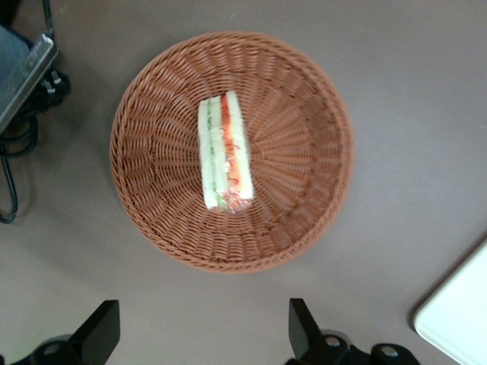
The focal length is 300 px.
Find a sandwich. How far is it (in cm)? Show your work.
Position in the image: (224, 152)
Edge pixels: (199, 155), (248, 149)
Apparent size = √((248 - 199)² + (155 - 149)²) = 49 px
True size ≈ 5.2 cm
Depth = focal length · true size / apparent size = 300 · 5.2 / 49 = 31.8 cm
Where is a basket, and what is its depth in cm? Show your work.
Position in the image: (153, 220)
Edge pixels: (109, 152), (352, 152)
Apparent size = 352 - 109 = 243 px
True size ≈ 29.0 cm
Depth = focal length · true size / apparent size = 300 · 29.0 / 243 = 35.8 cm
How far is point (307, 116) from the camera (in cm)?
38.4
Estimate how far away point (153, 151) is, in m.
0.394
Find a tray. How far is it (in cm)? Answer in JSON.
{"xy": [460, 315], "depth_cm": 46.4}
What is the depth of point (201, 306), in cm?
45.9
